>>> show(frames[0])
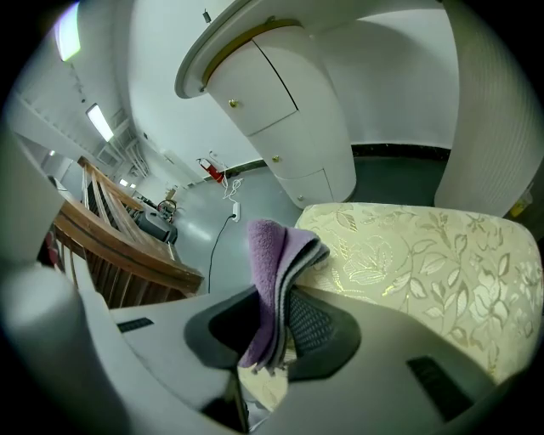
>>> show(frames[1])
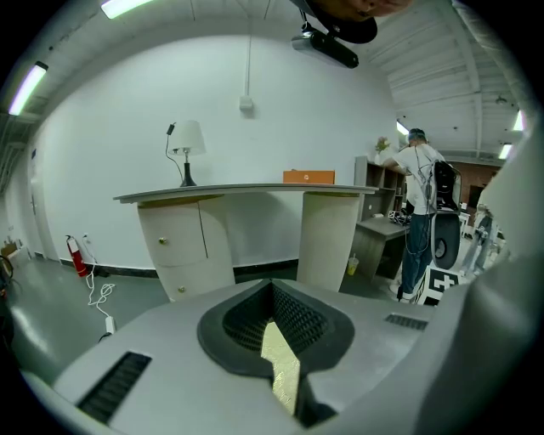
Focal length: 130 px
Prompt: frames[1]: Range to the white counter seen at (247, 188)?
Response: It's about 375 millimetres away.

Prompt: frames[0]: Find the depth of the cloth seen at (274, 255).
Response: About 99 millimetres from the camera.

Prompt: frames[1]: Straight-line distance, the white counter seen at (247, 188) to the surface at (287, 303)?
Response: approx 338 millimetres

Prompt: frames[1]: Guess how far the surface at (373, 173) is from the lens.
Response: Somewhere near 1086 millimetres.

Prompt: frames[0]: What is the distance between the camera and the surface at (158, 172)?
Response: The surface at (158, 172) sits about 3437 millimetres away.

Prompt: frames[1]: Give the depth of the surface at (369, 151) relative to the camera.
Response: The depth is 1037 millimetres.

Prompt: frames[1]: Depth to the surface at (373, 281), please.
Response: About 886 millimetres.

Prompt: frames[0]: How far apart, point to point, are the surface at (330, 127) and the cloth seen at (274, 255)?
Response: Around 437 millimetres.

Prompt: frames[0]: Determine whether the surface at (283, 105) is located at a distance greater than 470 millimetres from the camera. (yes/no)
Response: no

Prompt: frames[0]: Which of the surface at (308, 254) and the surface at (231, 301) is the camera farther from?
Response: Farther: the surface at (308, 254)

